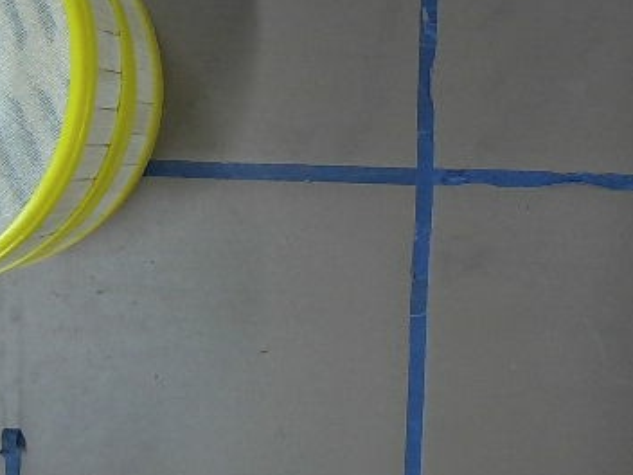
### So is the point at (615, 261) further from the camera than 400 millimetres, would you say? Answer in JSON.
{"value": true}

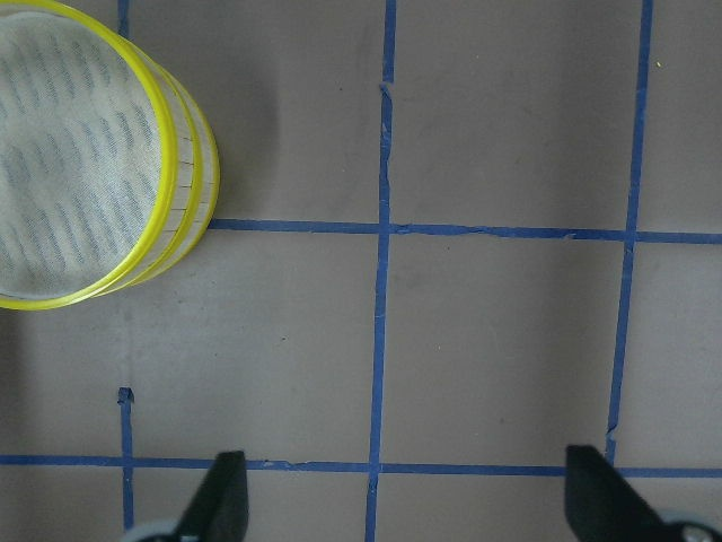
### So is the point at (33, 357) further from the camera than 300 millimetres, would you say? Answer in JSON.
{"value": true}

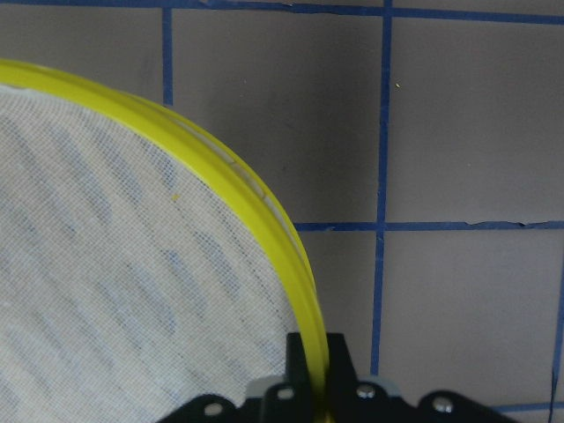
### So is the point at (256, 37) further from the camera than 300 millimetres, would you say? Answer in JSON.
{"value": true}

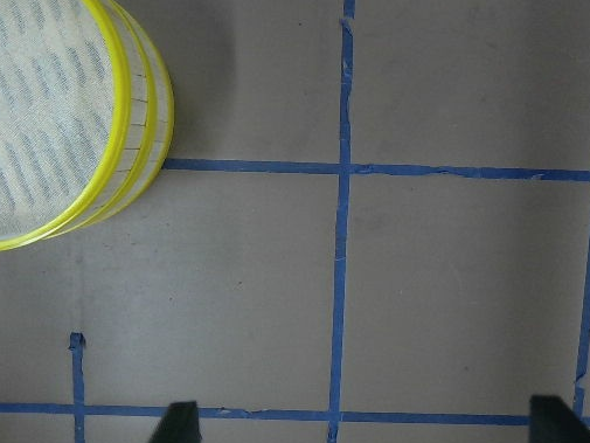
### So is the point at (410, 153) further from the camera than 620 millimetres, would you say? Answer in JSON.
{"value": false}

